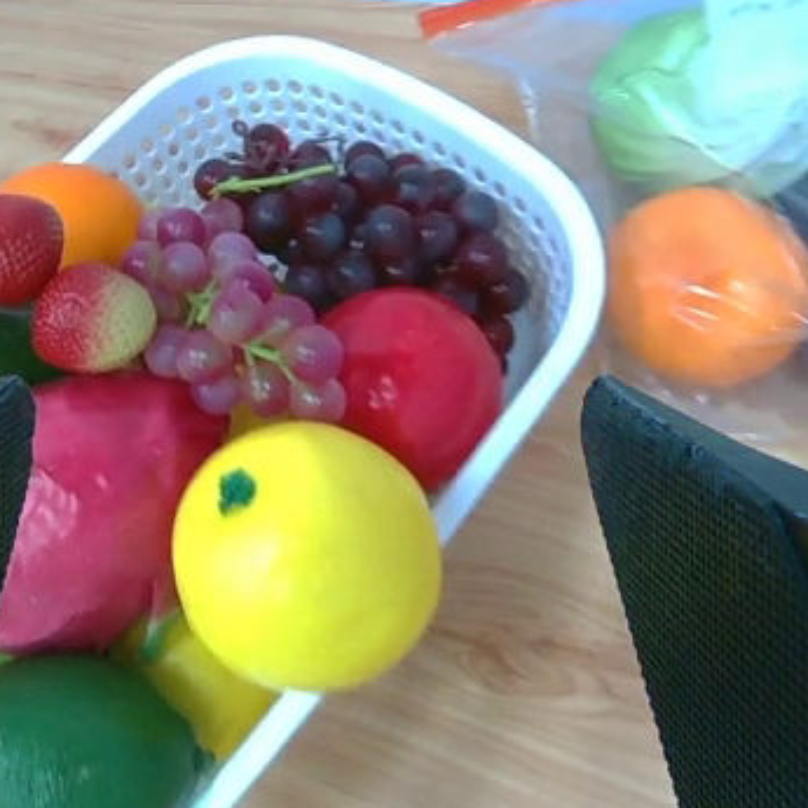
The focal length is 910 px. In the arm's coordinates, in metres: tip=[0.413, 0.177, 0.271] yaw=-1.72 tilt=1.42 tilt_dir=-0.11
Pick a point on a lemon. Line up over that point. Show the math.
Lemon: pixel (307, 549)
Where the gripper would land: (407, 586)
Offset right in the picture ≈ -0.024 m
Offset up in the picture ≈ 0.006 m
Picture right, in the arm's axes = (cos(yaw), sin(yaw)) = (cos(-1.72), sin(-1.72)) = (-0.149, -0.989)
Picture up, in the arm's axes = (-sin(yaw), cos(yaw)) = (0.989, -0.149)
Move = offset right × picture right + offset up × picture up = -0.024 × (-0.149, -0.989) + 0.006 × (0.989, -0.149) = (0.010, 0.023) m
New position = tip + move = (0.413, 0.177) + (0.010, 0.023) = (0.423, 0.200) m
Distance to move = √(0.010² + 0.023²) = 0.025 m
Lined up before moving (within 0.02 m)? 0.025 ≥ 0.02, so no
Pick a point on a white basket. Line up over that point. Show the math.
White basket: pixel (312, 87)
Where the gripper would land: (407, 586)
Offset right in the picture ≈ -0.038 m
Offset up in the picture ≈ 0.239 m
Picture right, in the arm's axes = (cos(yaw), sin(yaw)) = (cos(-1.72), sin(-1.72)) = (-0.149, -0.989)
Picture up, in the arm's axes = (-sin(yaw), cos(yaw)) = (0.989, -0.149)
Move = offset right × picture right + offset up × picture up = -0.038 × (-0.149, -0.989) + 0.239 × (0.989, -0.149) = (0.242, 0.002) m
New position = tip + move = (0.413, 0.177) + (0.242, 0.002) = (0.655, 0.179) m
Distance to move = √(0.242² + 0.002²) = 0.242 m
Lined up before moving (within 0.02 m)? 0.242 ≥ 0.02, so no
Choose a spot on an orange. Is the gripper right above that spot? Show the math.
Orange: pixel (713, 293)
Where the gripper would land: (407, 586)
Offset right in the picture ≈ 0.114 m
Offset up in the picture ≈ 0.117 m
Picture right, in the arm's axes = (cos(yaw), sin(yaw)) = (cos(-1.72), sin(-1.72)) = (-0.149, -0.989)
Picture up, in the arm's axes = (-sin(yaw), cos(yaw)) = (0.989, -0.149)
Move = offset right × picture right + offset up × picture up = 0.114 × (-0.149, -0.989) + 0.117 × (0.989, -0.149) = (0.099, -0.130) m
New position = tip + move = (0.413, 0.177) + (0.099, -0.130) = (0.512, 0.047) m
Distance to move = √(0.099² + (-0.130)²) = 0.163 m
Lined up (within 0.02 m)? 0.163 ≥ 0.02, so no
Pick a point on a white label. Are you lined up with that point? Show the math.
White label: pixel (797, 12)
Where the gripper would land: (407, 586)
Offset right in the picture ≈ 0.159 m
Offset up in the picture ≈ 0.209 m
Picture right, in the arm's axes = (cos(yaw), sin(yaw)) = (cos(-1.72), sin(-1.72)) = (-0.149, -0.989)
Picture up, in the arm's axes = (-sin(yaw), cos(yaw)) = (0.989, -0.149)
Move = offset right × picture right + offset up × picture up = 0.159 × (-0.149, -0.989) + 0.209 × (0.989, -0.149) = (0.183, -0.188) m
New position = tip + move = (0.413, 0.177) + (0.183, -0.188) = (0.596, -0.011) m
Distance to move = √(0.183² + (-0.188)²) = 0.262 m
Lined up (within 0.02 m)? 0.262 ≥ 0.02, so no
